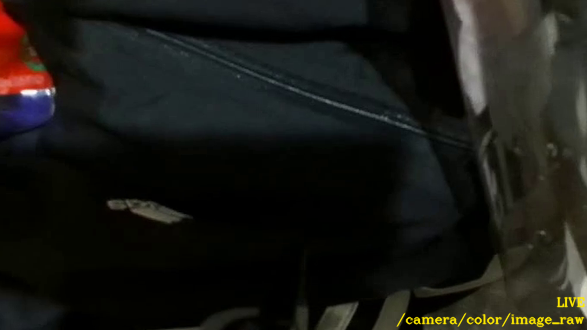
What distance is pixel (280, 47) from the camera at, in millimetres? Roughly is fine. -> 210 mm
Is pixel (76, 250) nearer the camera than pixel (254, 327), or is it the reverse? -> pixel (254, 327)
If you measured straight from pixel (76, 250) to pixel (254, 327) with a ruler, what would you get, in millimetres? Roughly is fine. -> 108 mm
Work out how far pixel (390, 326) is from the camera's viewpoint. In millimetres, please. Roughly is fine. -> 226 mm
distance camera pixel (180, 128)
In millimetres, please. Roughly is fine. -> 214 mm
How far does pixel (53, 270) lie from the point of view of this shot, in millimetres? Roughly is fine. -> 205 mm
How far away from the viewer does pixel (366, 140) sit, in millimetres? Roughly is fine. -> 204 mm
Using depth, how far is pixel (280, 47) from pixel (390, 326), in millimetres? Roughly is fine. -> 106 mm
